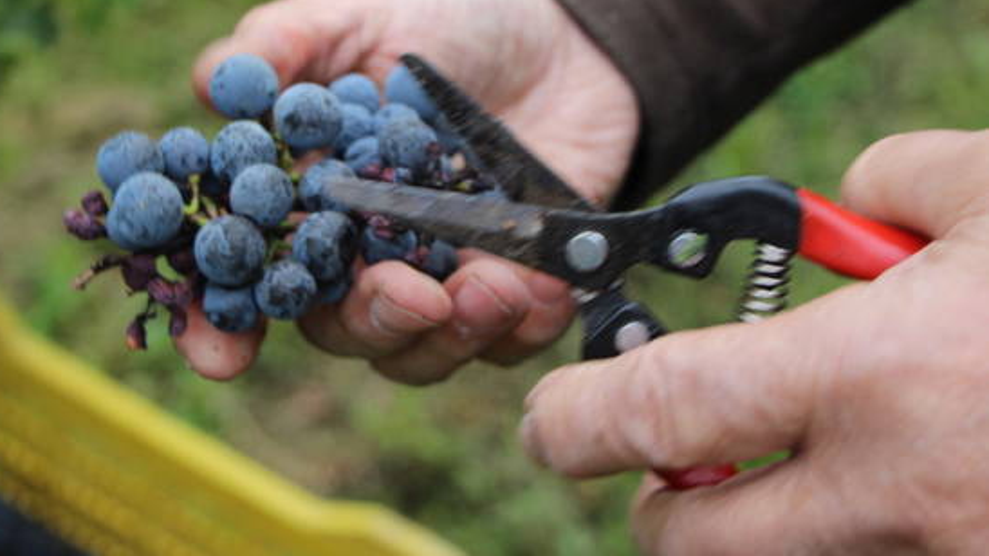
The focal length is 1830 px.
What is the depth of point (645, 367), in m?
0.39
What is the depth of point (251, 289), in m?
0.43
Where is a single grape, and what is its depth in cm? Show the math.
Pixel: (145, 212)
Edge pixels: (121, 246), (168, 181)
Apparent size = √((168 - 121)² + (246 - 181)²) = 80 px
True size ≈ 1.8 cm
Depth = focal length · true size / apparent size = 1830 · 1.8 / 80 = 41.2 cm
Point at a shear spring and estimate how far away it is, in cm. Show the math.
Pixel: (766, 284)
Edge pixels: (751, 322), (778, 246)
Apparent size = √((778 - 751)² + (322 - 246)²) = 81 px
True size ≈ 1.8 cm
Depth = focal length · true size / apparent size = 1830 · 1.8 / 81 = 40.7 cm
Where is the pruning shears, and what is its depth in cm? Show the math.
Pixel: (625, 239)
Edge pixels: (338, 179), (917, 250)
Apparent size = √((917 - 338)² + (250 - 179)²) = 583 px
True size ≈ 13.1 cm
Depth = focal length · true size / apparent size = 1830 · 13.1 / 583 = 41.1 cm
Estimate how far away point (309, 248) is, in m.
0.42
